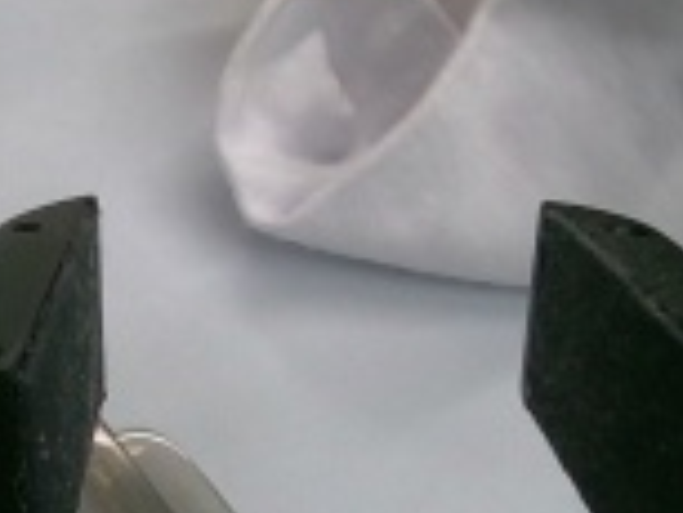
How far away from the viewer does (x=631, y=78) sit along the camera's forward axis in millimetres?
198

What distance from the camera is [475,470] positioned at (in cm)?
17.5

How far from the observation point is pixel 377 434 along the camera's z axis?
0.557 ft

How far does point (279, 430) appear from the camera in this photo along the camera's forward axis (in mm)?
161

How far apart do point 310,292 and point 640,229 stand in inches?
3.65

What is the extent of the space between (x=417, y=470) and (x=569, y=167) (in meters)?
0.071

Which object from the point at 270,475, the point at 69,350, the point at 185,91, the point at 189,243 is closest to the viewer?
the point at 69,350

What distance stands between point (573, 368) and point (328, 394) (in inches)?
3.06

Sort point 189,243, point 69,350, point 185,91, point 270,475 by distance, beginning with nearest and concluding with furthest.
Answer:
1. point 69,350
2. point 270,475
3. point 189,243
4. point 185,91

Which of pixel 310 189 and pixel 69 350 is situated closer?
pixel 69 350

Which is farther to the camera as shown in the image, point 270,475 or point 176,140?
point 176,140

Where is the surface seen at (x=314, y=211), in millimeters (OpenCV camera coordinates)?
(-6, -8, 181)

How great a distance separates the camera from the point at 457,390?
0.186 meters

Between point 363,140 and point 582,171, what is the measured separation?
4.4 cm

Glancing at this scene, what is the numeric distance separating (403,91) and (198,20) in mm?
53

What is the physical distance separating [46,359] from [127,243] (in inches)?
3.73

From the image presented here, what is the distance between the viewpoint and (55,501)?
80 mm

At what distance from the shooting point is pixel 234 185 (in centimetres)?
18.3

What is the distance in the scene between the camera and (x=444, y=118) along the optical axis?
0.187 m

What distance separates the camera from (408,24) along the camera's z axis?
20.5 cm

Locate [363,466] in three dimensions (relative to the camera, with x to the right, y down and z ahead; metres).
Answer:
(0.003, 0.035, 0.164)

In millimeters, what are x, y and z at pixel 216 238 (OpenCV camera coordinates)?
(-24, -3, 183)
